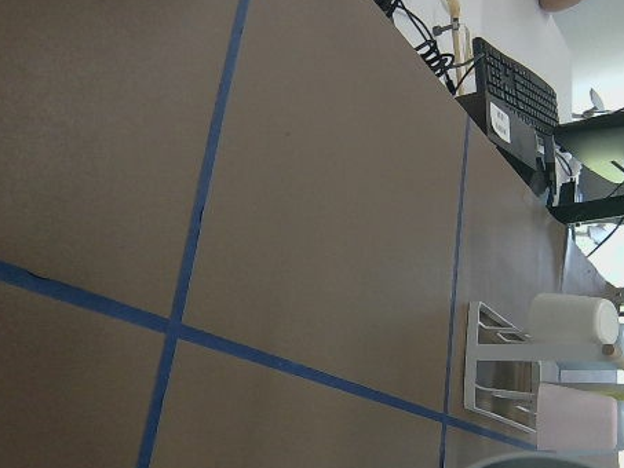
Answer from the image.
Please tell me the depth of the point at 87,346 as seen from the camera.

14.8 inches.

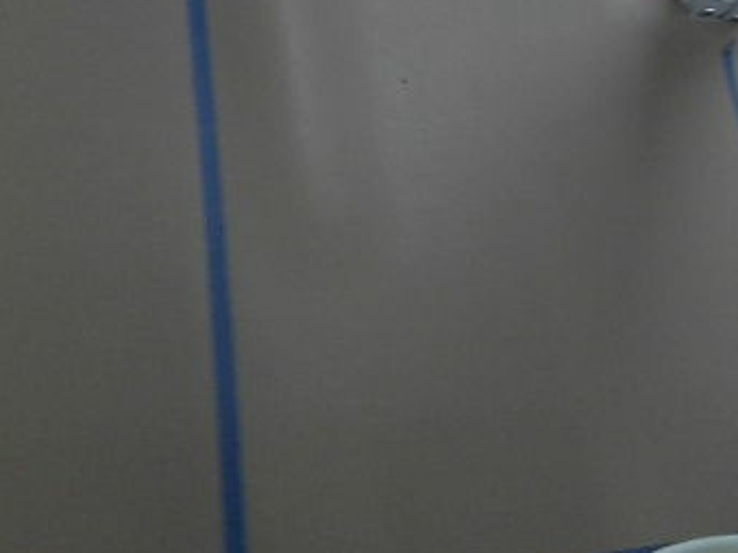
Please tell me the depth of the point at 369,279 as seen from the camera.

20.6 inches.

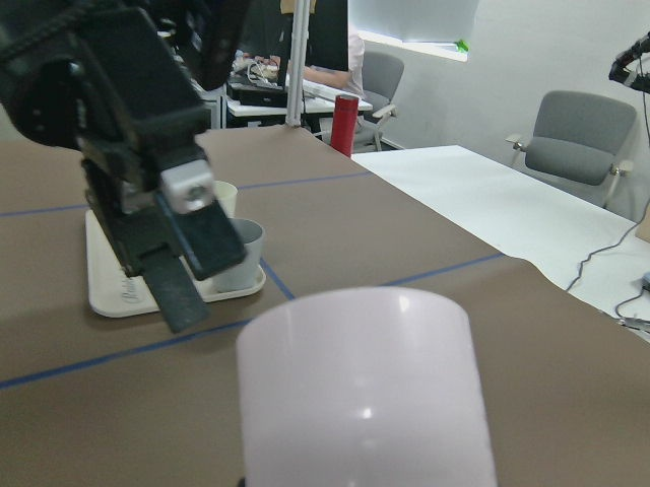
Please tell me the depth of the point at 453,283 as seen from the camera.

28.0 inches.

